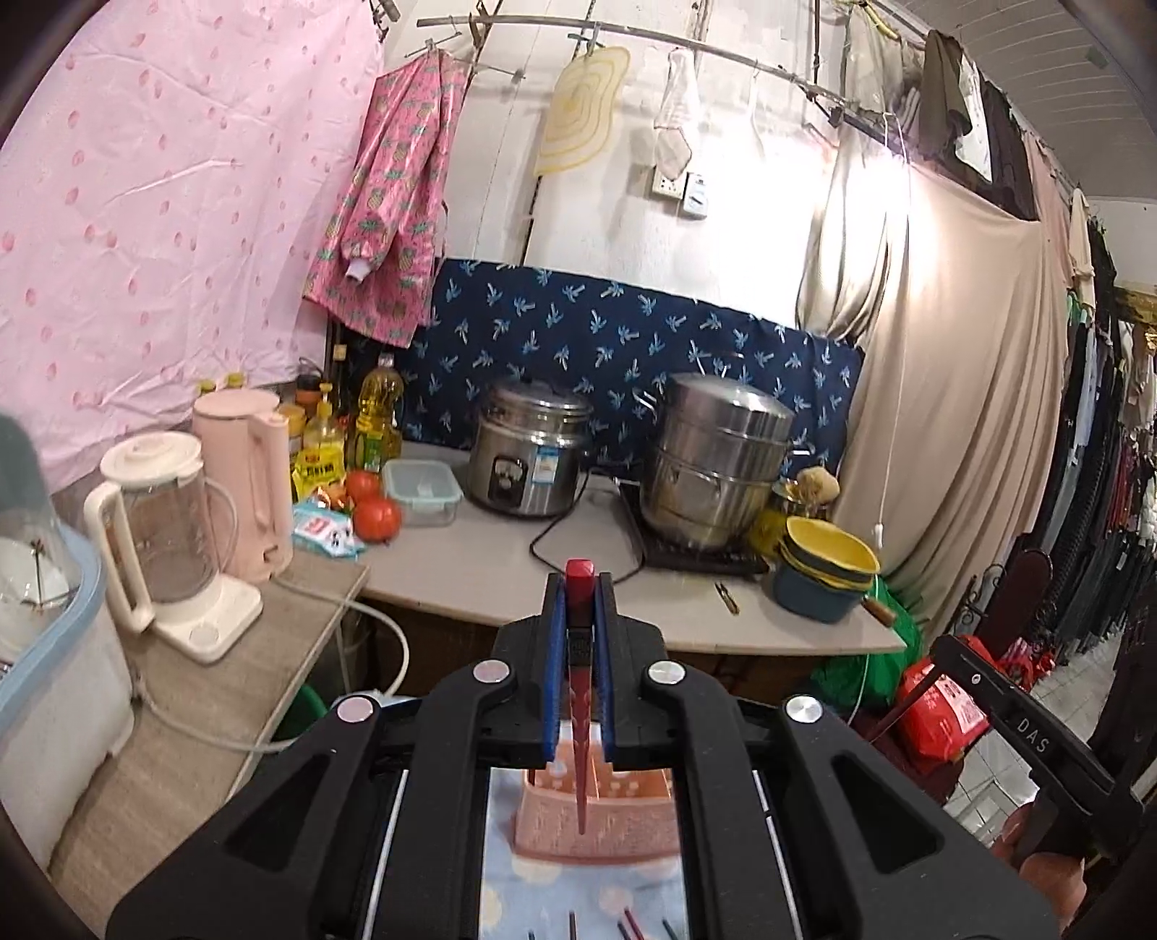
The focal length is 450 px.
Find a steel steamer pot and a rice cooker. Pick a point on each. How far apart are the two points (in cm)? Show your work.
Steel steamer pot: pixel (715, 471), depth ≈ 79.3 cm
Rice cooker: pixel (527, 455), depth ≈ 86.1 cm
Gap in the image plane ≈ 35.2 cm
Depth gap = 86.1 - 79.3 = 6.8 cm
Total distance = sqrt(gap in the image plane^2 + depth gap^2) = sqrt(35.2^2 + 6.8^2) = 35.9 cm
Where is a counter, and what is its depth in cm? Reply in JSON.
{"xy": [463, 557], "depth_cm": 75.2}
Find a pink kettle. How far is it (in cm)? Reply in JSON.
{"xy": [249, 476], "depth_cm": 43.9}
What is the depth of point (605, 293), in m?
1.025
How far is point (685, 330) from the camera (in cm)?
106.1
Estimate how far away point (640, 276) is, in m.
1.122
